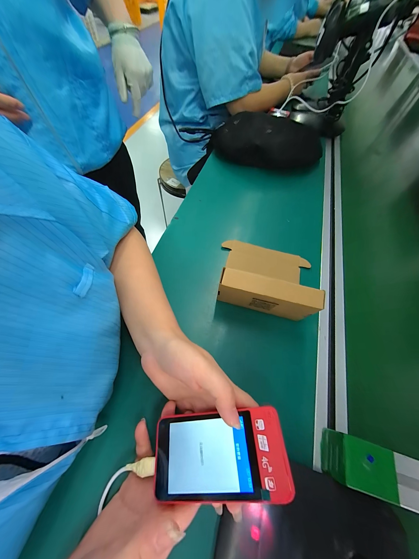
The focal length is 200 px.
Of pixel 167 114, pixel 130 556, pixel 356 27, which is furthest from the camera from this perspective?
pixel 167 114

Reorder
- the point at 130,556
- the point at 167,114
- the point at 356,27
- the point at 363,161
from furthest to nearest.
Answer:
the point at 363,161, the point at 167,114, the point at 356,27, the point at 130,556

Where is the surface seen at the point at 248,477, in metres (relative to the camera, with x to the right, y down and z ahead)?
(0.032, 0.161, 0.160)

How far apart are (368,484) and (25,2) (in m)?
0.67

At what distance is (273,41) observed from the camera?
3.384 feet

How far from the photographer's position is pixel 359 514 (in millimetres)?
185

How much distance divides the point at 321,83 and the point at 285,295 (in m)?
0.99

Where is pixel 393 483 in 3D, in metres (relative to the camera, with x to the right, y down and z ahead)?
(0.173, 0.192, 0.186)

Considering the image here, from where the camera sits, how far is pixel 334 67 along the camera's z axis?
0.59 meters

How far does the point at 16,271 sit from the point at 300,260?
1.224ft

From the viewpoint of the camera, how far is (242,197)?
462 mm

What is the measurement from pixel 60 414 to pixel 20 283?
108 millimetres

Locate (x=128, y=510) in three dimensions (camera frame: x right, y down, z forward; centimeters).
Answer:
(-7.5, 21.4, 18.3)

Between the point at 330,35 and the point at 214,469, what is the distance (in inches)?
31.67

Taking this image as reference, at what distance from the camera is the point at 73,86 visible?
338mm

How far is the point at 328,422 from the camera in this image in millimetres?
245

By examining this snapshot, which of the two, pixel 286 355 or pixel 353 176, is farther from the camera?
pixel 353 176

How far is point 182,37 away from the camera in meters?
0.52

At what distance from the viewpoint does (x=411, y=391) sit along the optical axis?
61.4 cm

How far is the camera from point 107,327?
8.53 inches

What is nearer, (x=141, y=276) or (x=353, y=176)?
(x=141, y=276)

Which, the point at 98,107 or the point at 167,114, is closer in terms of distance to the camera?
the point at 98,107

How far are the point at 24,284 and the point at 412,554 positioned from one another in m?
0.39
